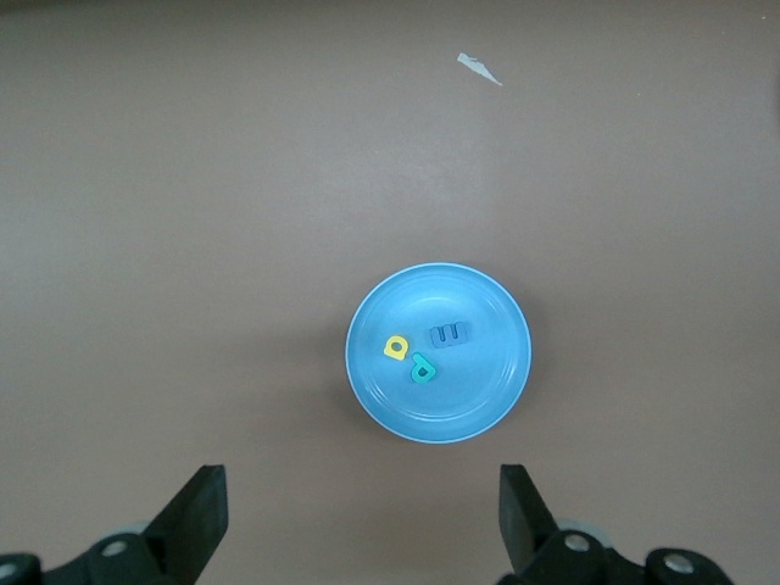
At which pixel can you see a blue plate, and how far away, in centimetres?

(499, 378), 51.6 cm

